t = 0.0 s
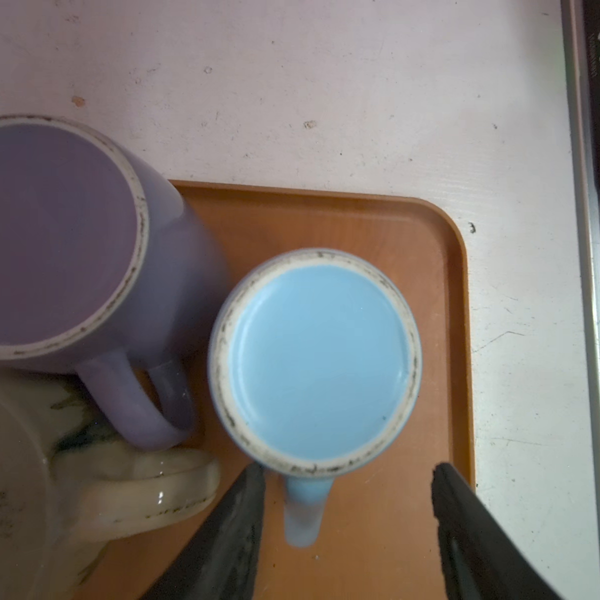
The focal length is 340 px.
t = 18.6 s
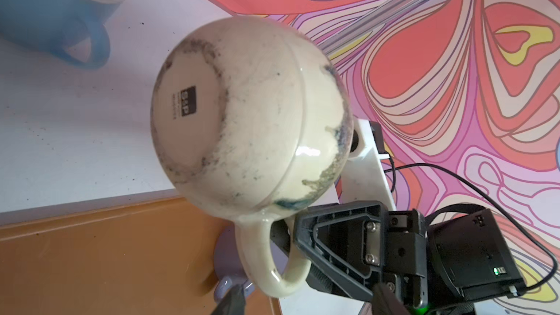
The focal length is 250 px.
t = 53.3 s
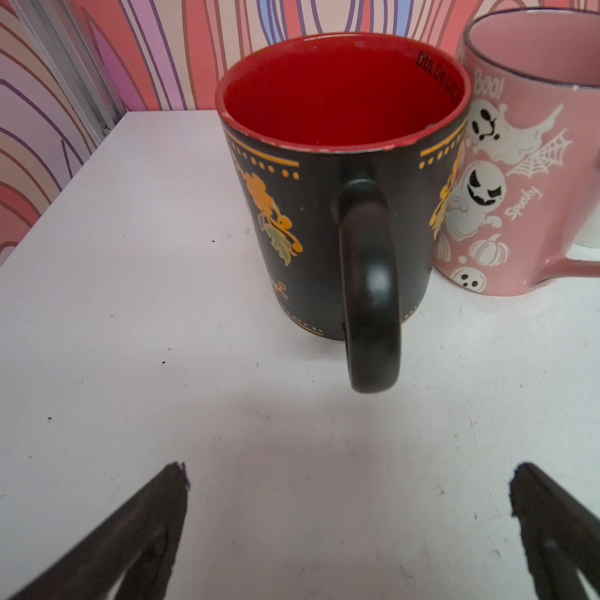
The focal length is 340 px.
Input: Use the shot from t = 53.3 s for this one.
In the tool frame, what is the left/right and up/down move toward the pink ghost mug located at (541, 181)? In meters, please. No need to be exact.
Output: Right 0.08 m / up 0.06 m
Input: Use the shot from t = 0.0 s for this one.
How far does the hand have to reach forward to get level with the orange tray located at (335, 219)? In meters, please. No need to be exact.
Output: About 0.14 m
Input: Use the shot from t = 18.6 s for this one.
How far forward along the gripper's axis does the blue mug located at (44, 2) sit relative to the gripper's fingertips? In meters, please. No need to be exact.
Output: About 0.15 m
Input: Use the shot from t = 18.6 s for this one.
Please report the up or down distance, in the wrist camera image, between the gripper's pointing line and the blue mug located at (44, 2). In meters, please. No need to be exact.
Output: Up 0.10 m
